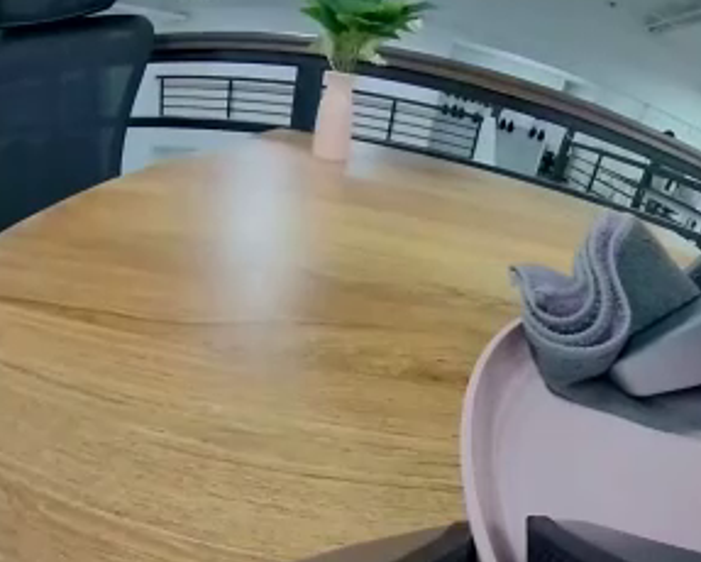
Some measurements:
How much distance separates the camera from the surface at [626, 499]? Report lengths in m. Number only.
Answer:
0.100
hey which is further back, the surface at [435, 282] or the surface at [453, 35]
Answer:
surface at [453, 35]
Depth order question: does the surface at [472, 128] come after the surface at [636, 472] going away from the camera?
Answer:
yes
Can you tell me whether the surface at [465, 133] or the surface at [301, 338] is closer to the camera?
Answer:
surface at [301, 338]
